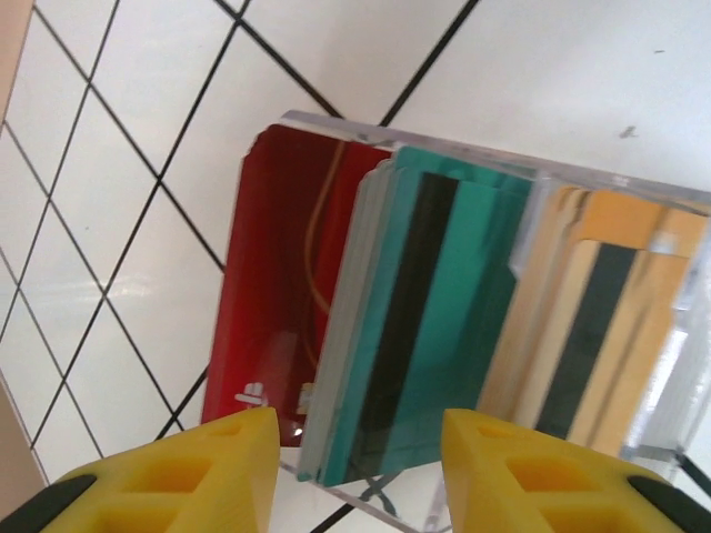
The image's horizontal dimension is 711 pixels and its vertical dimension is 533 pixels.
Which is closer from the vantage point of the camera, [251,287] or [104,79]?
[251,287]

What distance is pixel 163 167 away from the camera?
249 millimetres

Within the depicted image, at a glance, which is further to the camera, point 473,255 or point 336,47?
point 336,47

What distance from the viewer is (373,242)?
0.326ft

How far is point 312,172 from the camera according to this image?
11.1 cm

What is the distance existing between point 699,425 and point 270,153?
0.140 m

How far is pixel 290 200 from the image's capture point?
11.2 cm

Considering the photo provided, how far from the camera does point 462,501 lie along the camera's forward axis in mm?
78

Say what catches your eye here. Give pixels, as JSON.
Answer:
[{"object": "clear tray", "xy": [333, 120]}]

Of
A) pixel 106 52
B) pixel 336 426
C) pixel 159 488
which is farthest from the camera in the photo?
pixel 106 52

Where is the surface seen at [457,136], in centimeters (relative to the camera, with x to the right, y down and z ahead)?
(3.7, -4.7, 15.6)

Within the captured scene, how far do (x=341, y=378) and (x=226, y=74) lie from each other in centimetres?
17.5

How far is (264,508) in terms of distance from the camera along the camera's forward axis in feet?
0.278

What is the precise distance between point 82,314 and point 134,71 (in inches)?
6.82

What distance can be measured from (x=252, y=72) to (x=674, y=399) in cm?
20.6

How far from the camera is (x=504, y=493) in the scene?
0.199 feet

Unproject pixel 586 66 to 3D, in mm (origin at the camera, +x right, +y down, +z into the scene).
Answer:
(71, -62, 132)

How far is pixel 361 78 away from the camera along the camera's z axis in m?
0.175
